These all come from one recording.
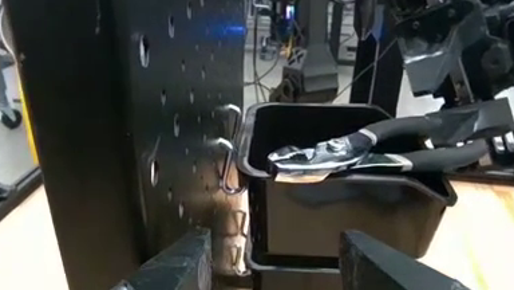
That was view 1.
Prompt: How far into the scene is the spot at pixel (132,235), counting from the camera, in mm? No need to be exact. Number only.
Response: 86

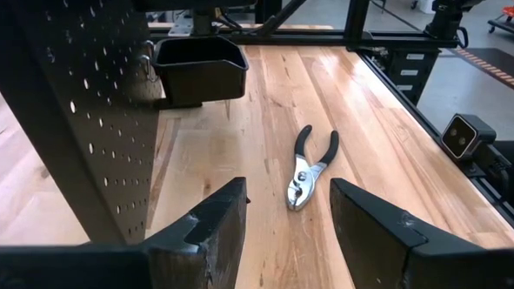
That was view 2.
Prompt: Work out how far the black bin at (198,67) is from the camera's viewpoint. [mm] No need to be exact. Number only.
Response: 318

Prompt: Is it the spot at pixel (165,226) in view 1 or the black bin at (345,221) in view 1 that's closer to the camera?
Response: spot at pixel (165,226) in view 1

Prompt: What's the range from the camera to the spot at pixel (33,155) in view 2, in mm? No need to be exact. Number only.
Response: 348

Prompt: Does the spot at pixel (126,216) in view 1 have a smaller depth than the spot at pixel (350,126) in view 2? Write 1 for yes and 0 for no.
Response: 1

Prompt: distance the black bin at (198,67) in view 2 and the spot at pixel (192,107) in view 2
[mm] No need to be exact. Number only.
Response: 132

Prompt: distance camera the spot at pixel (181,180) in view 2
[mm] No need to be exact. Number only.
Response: 316

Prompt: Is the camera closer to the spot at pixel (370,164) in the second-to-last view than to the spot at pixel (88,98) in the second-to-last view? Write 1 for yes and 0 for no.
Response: 0

